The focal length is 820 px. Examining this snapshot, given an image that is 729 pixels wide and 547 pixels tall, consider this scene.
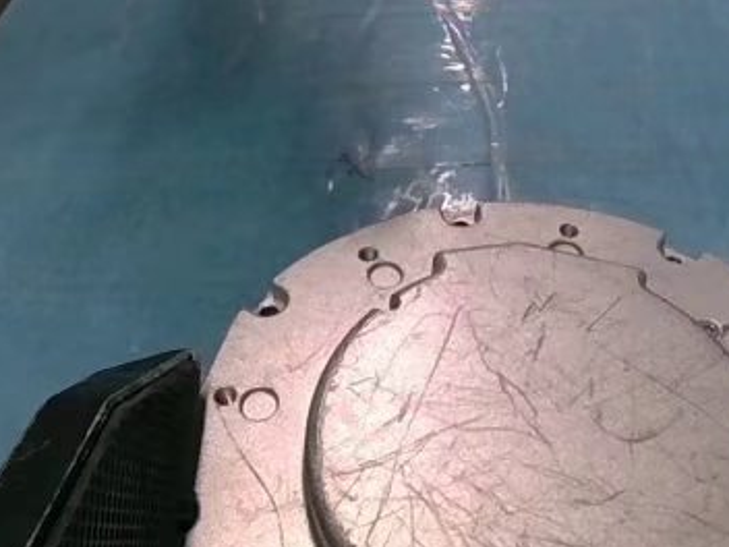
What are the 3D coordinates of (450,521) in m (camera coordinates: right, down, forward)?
(0.008, 0.023, 0.076)

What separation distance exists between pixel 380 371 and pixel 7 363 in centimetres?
11.1

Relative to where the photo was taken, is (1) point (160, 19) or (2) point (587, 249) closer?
(2) point (587, 249)

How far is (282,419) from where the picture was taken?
3.65 inches

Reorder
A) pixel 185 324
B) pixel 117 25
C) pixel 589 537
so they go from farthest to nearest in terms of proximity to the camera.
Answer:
pixel 117 25 > pixel 185 324 > pixel 589 537

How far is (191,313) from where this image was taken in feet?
0.578

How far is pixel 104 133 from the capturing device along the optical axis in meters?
0.226

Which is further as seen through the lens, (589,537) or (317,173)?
(317,173)

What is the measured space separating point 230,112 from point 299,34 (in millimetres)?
44

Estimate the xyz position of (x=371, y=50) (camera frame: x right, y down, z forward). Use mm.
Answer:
(2, -66, 247)

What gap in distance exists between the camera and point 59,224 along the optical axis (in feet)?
0.658

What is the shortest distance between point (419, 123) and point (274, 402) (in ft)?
0.456

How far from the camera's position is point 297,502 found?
8.5 cm

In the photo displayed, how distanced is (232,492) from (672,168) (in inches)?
5.99

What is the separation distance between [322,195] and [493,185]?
42 mm

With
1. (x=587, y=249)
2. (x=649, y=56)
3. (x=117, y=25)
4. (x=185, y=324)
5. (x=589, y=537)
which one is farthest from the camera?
(x=117, y=25)

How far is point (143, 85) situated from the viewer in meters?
0.242

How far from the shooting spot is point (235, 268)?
7.30 inches

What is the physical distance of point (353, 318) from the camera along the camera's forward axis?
0.335ft

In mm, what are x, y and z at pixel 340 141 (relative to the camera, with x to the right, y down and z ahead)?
(-6, -34, 216)

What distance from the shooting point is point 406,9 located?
26.3cm

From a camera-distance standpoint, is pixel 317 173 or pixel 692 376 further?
pixel 317 173

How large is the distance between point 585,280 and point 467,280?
0.014 metres
